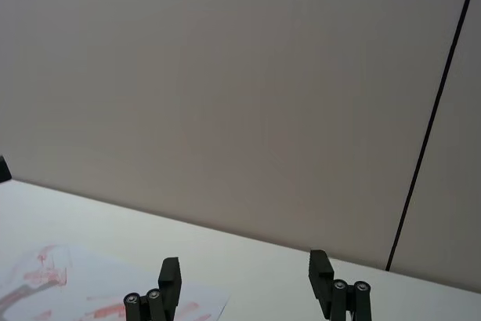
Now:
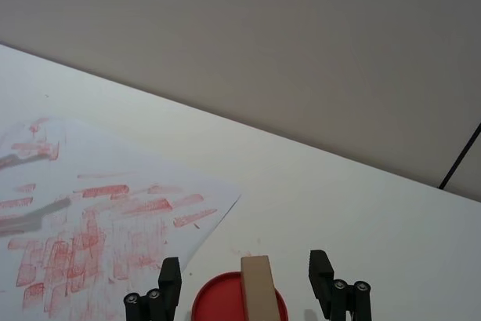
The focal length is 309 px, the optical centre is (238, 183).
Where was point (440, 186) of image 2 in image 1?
[386, 268]
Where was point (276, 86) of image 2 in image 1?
[246, 200]
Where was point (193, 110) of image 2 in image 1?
[178, 223]
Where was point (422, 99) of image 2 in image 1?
[358, 202]
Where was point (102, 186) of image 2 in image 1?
[110, 305]
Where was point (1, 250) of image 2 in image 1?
out of view
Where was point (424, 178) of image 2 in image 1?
[375, 262]
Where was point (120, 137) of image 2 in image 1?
[119, 257]
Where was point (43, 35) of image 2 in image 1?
[43, 169]
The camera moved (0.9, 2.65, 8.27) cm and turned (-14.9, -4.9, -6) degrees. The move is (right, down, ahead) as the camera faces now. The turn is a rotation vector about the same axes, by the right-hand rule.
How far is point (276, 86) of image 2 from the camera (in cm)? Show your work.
In image 1: (246, 200)
Lens distortion: small
With the camera's turn undone = (246, 200) rotated by (14.9, 4.9, 6) degrees = (276, 121)
Disparity in y = 121 − 86 = 35 px
Pixels from centre = 121 − 183 = -62 px
Depth = (focal length × move down − pixels from centre × move ahead) / disparity = (309 × 2.65 − (-62) × 8.27) / 35 = (818.85 − (-512.74)) / 35 = 1331.59 / 35 = 38.0 cm
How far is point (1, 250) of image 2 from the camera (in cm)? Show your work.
In image 1: out of view, so can't triangulate
Estimated depth ≈ 23.8 cm
